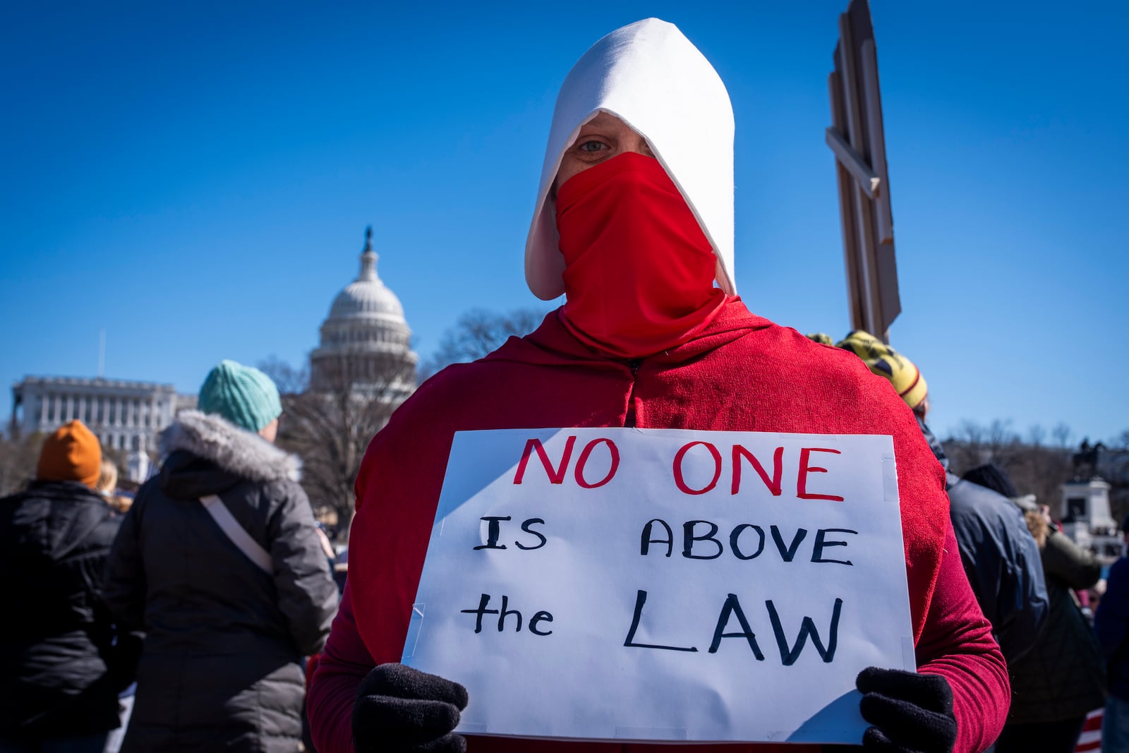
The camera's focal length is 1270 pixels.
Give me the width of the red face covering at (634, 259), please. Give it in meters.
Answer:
Approx. 0.20 m.
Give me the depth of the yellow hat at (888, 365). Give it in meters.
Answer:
Approx. 2.61 m.
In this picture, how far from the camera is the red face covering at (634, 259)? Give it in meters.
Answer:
Approx. 1.77 m.
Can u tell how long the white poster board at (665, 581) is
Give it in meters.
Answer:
Approx. 0.61 m.
